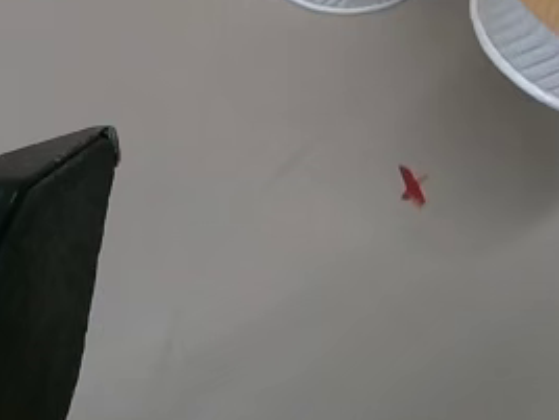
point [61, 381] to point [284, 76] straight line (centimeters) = 22.7
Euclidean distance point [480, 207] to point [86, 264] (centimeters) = 19.9
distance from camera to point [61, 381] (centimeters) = 8.6
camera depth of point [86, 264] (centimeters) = 9.3
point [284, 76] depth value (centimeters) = 30.2
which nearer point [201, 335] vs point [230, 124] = point [201, 335]
